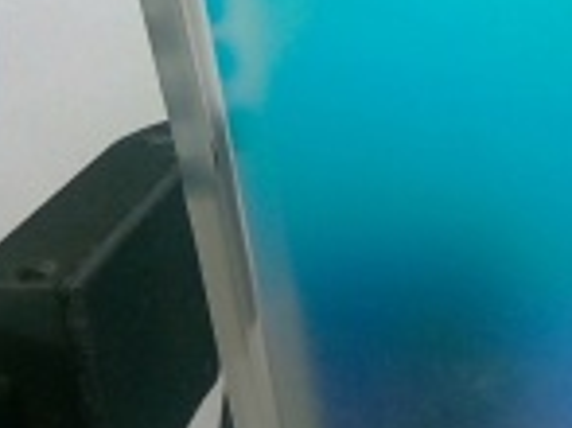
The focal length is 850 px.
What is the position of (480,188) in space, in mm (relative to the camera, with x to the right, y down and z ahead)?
(16, -2, 67)

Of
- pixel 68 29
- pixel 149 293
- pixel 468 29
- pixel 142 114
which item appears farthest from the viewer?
pixel 68 29

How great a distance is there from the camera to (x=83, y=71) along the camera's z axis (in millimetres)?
352

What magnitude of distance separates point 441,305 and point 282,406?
0.020 m

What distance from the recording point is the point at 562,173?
0.213 ft

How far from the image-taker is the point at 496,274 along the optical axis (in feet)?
0.234

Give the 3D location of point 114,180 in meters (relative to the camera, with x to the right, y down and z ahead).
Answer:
(-0.015, -0.003, 0.086)

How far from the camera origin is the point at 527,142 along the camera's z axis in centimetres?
6.4

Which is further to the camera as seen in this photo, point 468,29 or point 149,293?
point 149,293

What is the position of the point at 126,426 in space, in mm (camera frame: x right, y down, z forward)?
(-13, 19, 81)

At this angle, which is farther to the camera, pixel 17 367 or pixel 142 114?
pixel 142 114

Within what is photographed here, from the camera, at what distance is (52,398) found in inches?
3.00

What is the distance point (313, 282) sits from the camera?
76 mm

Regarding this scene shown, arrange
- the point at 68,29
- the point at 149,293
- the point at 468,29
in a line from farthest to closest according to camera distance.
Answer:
the point at 68,29 > the point at 149,293 > the point at 468,29

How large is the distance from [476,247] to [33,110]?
299 mm

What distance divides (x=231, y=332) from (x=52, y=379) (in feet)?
0.050

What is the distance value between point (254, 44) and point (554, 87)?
0.023m

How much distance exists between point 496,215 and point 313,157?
1.6 cm

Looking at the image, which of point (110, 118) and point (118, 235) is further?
point (110, 118)

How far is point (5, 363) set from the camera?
0.076m

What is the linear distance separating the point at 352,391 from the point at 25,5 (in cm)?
35.1

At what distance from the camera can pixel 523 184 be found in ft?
0.218

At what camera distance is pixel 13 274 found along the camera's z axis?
75mm
